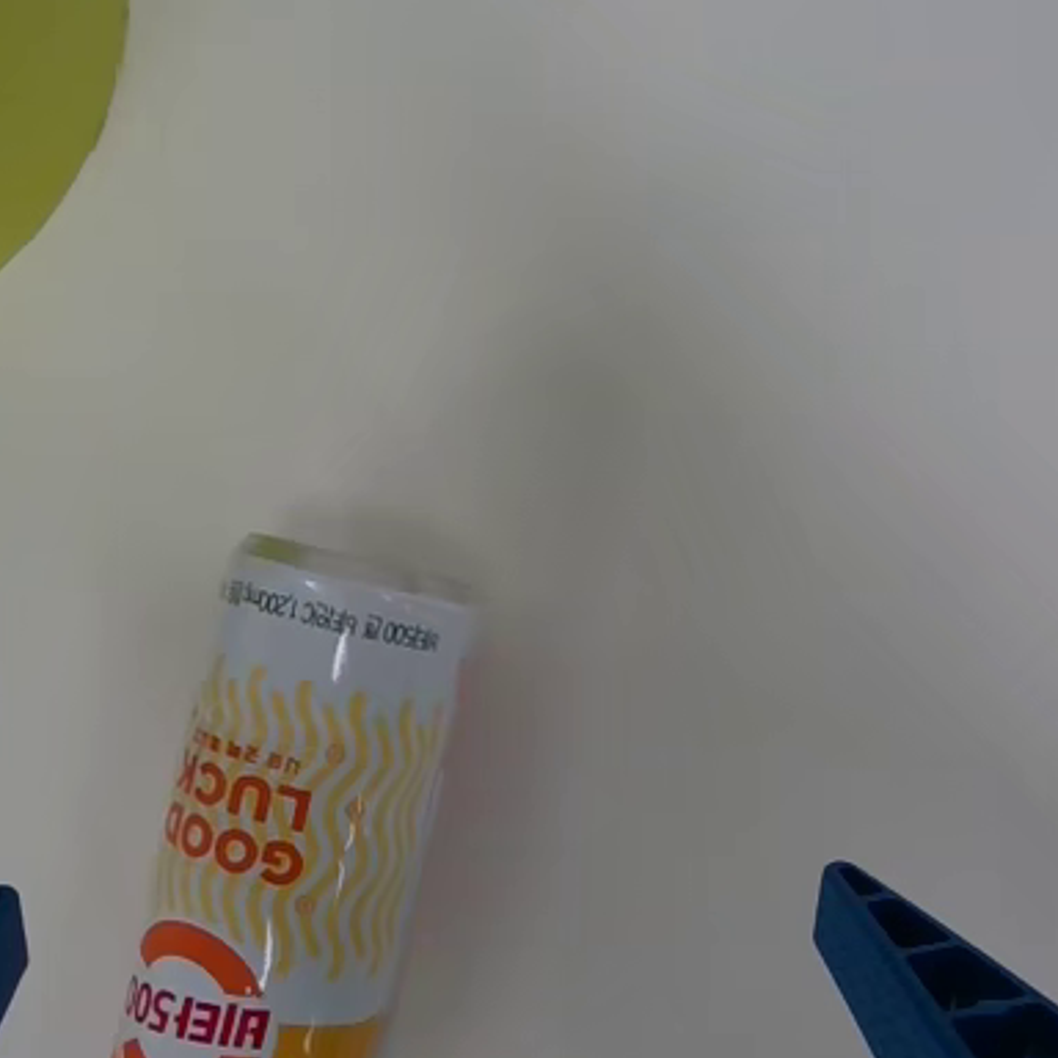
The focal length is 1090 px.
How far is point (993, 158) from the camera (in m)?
0.214
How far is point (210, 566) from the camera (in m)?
0.264
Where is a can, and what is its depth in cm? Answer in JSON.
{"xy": [290, 896], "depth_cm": 20.0}
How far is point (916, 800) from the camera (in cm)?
21.0
